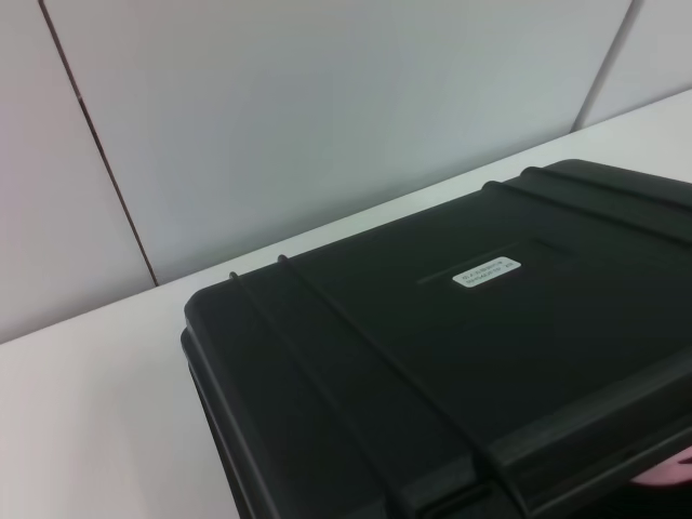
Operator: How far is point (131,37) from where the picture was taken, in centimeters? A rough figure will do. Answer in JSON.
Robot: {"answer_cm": 26}
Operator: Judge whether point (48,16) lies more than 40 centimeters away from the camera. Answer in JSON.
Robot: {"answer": false}
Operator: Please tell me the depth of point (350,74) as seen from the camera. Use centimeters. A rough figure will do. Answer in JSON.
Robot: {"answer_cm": 34}
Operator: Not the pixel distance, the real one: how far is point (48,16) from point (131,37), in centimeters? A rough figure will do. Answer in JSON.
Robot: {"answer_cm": 3}
